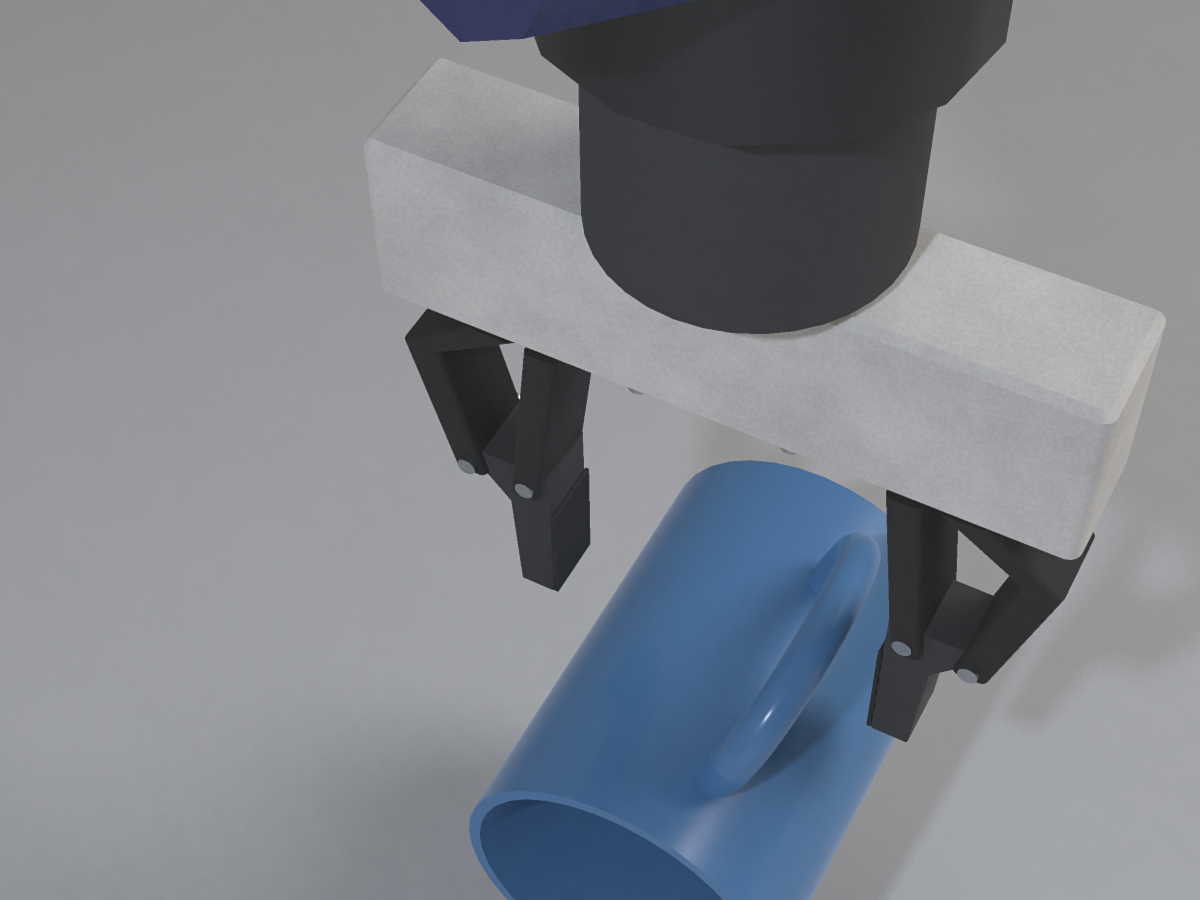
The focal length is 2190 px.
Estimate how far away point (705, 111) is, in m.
0.339
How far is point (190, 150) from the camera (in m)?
0.944
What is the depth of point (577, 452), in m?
0.502
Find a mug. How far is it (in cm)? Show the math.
Location: (687, 699)
Opposite edges: (587, 634), (857, 810)
Apparent size = sqrt((857 - 587)**2 + (810 - 634)**2) = 322 px
Actual size ~ 7.8 cm
Distance from the camera = focal length * actual size / apparent size = 2190 * 7.8 / 322 = 53.0 cm
